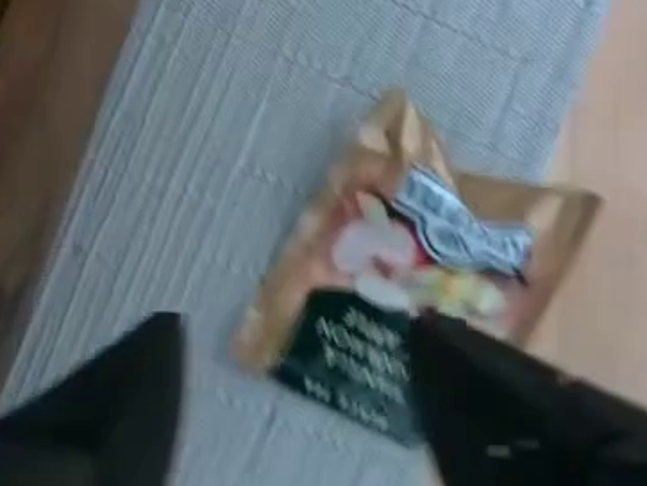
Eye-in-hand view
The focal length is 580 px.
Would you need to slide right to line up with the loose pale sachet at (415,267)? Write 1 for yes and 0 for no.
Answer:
1
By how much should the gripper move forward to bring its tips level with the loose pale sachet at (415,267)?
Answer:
about 1.6 in
